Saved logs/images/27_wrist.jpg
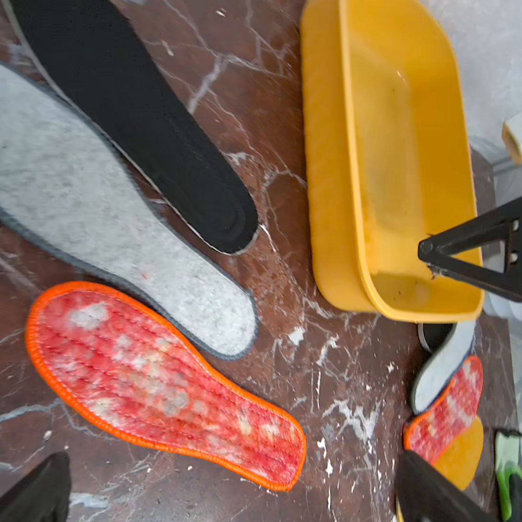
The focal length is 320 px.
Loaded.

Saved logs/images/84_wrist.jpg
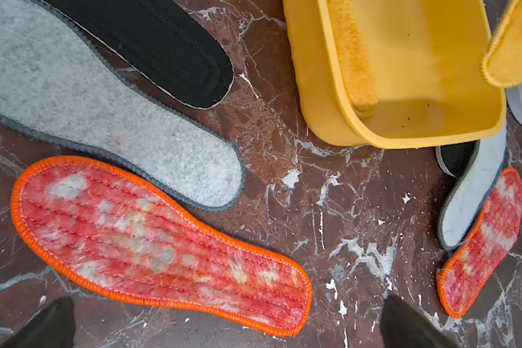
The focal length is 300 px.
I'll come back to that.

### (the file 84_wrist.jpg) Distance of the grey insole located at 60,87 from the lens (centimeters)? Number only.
21.2

